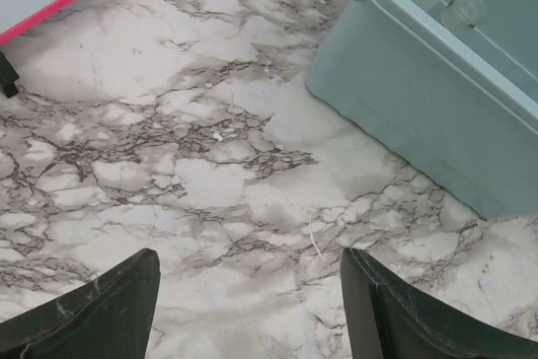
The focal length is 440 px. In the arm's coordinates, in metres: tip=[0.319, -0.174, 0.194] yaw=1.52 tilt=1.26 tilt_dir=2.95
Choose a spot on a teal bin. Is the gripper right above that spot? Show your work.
Teal bin: pixel (518, 106)
Going straight down, the gripper lands at: (162, 314)
Error right in the picture ≈ 0.198 m
Error up in the picture ≈ 0.126 m
Picture right, in the arm's axes = (cos(yaw), sin(yaw)) = (cos(1.52), sin(1.52)) = (0.051, 0.999)
Picture up, in the arm's axes = (-sin(yaw), cos(yaw)) = (-0.999, 0.051)
Move = error right × picture right + error up × picture up = 0.198 × (0.051, 0.999) + 0.126 × (-0.999, 0.051) = (-0.116, 0.204) m
Goal = tip + move = (0.319, -0.174) + (-0.116, 0.204) = (0.203, 0.030) m
Distance to move = √((-0.116)² + 0.204²) = 0.235 m
Lined up (within 0.02 m)? 0.235 ≥ 0.02, so no
